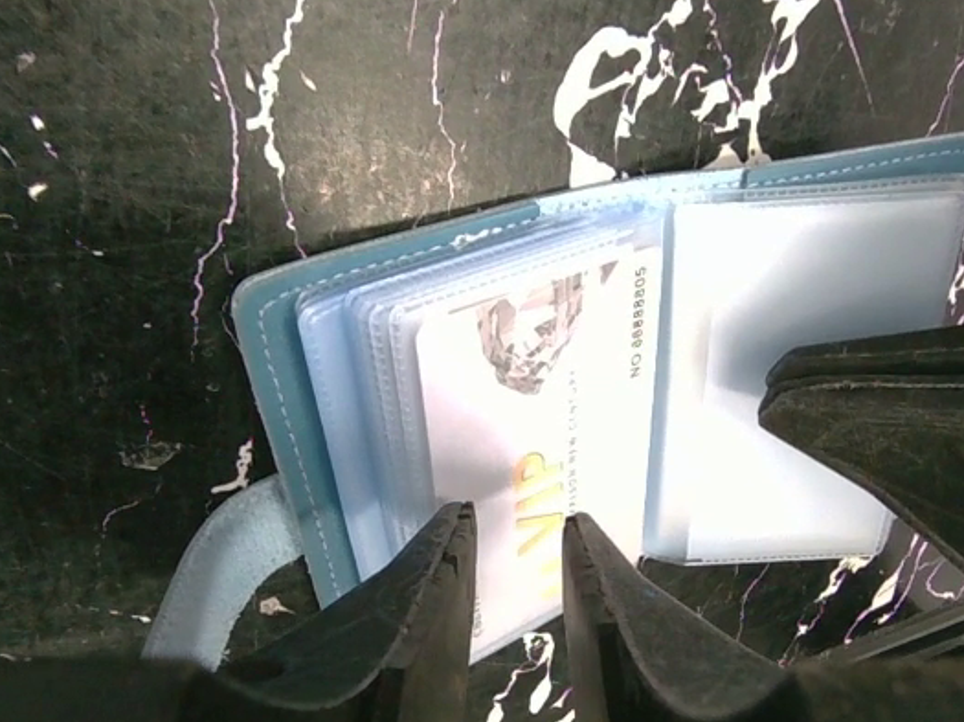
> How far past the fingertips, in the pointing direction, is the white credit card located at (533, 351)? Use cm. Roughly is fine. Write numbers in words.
Two centimetres.
